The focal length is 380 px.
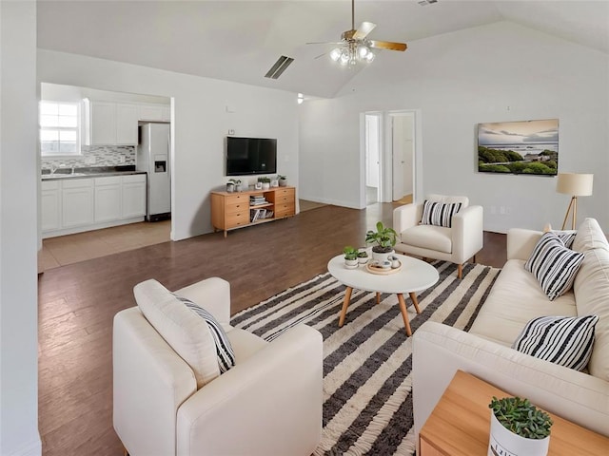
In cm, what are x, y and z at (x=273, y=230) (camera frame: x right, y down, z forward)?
(-53, 4, 652)

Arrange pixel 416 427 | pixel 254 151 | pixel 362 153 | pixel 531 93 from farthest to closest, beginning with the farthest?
pixel 362 153 > pixel 254 151 > pixel 531 93 > pixel 416 427

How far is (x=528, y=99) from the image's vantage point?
19.0 feet

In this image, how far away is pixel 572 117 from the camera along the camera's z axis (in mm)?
5457

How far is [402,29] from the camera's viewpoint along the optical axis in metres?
5.95

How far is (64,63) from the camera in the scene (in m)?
4.47

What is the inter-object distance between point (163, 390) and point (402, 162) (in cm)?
940

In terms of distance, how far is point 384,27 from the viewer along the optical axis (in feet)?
18.7

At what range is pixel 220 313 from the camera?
220cm

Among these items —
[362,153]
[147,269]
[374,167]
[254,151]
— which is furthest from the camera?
[374,167]

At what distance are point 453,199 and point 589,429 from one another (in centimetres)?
371

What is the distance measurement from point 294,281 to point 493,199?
411 centimetres

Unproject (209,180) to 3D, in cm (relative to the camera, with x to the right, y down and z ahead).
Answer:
(-157, -78, 634)

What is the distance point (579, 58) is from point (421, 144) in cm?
254

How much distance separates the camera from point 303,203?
912 centimetres

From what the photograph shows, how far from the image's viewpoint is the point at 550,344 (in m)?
1.52

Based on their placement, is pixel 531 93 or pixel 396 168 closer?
pixel 531 93

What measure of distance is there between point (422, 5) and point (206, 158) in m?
3.79

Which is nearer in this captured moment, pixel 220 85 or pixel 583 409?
pixel 583 409

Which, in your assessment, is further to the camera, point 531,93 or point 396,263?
point 531,93

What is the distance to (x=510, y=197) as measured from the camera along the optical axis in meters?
6.18

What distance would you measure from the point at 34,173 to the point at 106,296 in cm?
233

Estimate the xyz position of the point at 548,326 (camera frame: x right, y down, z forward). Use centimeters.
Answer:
(102, 41, 161)
